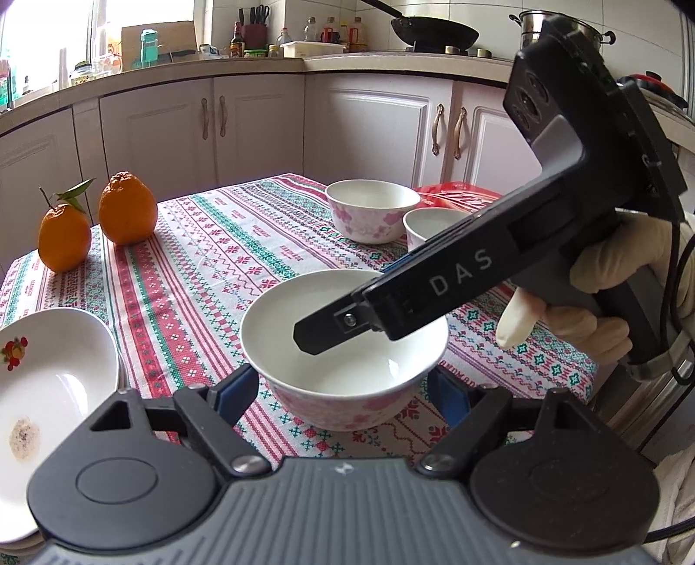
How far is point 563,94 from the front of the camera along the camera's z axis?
8.3cm

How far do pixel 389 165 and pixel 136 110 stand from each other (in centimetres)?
81.2

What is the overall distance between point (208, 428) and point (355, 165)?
1091mm

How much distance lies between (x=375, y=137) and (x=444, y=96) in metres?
0.282

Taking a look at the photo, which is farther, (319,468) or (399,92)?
(399,92)

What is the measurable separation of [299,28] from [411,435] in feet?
5.101

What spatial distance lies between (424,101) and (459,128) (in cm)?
12.8

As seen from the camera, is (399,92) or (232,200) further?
(399,92)

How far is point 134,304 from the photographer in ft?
0.837

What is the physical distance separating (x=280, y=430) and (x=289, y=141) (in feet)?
3.931

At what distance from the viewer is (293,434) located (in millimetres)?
172

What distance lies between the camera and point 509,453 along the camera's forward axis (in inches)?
2.29

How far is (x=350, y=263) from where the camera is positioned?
1.096ft

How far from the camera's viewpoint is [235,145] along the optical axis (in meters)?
1.012

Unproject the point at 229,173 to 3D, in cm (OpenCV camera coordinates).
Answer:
(-40.9, -42.3, 105.2)

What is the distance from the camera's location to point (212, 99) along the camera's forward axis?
86.0cm

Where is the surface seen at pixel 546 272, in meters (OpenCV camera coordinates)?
(0.086, -0.008, 0.118)

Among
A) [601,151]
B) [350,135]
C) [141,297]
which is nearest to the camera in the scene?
[601,151]

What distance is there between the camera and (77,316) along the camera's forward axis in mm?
173

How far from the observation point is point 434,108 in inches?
29.19

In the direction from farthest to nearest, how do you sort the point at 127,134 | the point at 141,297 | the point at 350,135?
the point at 350,135 → the point at 127,134 → the point at 141,297

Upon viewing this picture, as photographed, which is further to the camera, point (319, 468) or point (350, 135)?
point (350, 135)

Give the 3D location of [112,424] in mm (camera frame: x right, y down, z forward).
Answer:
(-68, 39, 71)
